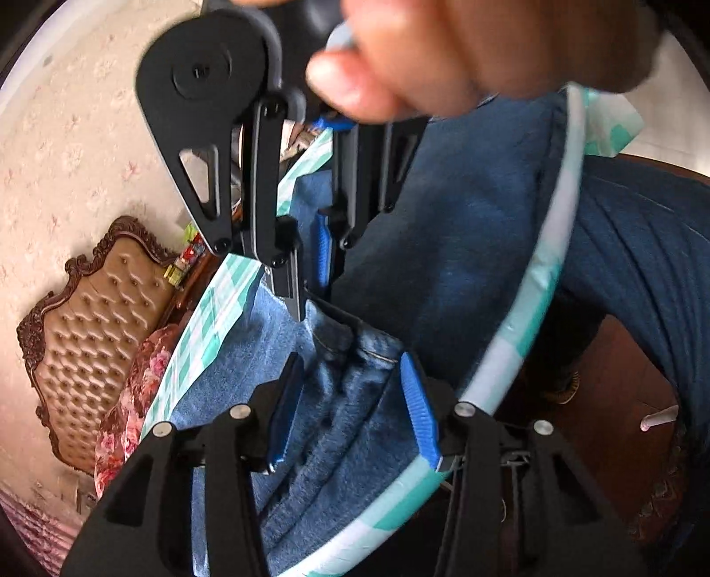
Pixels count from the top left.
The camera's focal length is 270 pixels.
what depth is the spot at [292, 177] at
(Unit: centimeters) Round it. 55 centimeters
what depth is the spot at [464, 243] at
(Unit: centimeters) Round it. 14 centimeters
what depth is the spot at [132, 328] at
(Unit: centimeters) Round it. 124 centimeters
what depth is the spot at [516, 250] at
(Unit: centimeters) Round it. 13 centimeters
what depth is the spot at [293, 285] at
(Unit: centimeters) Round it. 14 centimeters
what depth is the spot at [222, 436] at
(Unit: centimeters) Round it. 6 centimeters
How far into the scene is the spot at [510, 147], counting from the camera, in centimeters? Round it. 15 centimeters
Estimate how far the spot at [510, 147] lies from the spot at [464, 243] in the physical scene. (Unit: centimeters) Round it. 9 centimeters
